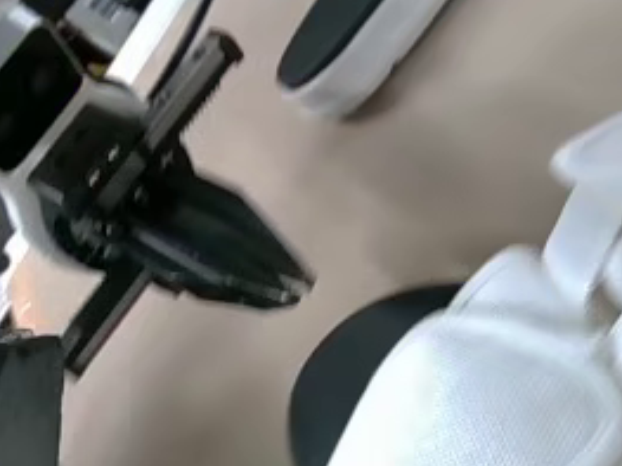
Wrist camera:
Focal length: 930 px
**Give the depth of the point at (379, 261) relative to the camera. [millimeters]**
Roughly 338 millimeters from the viewpoint.

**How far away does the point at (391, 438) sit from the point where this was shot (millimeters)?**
Close to 200 millimeters.

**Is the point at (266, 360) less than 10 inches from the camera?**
no

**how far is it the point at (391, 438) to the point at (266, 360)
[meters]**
My estimate is 0.162 meters.

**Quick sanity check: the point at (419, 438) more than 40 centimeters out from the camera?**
no

